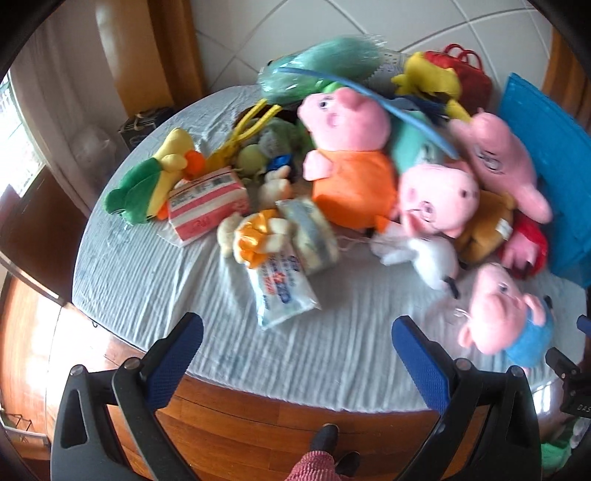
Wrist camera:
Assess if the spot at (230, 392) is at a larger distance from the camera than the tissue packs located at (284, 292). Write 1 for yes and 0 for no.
1
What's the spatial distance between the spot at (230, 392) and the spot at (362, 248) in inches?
34.5
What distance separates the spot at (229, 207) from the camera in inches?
12.0
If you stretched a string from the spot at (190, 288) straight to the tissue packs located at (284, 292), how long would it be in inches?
5.2
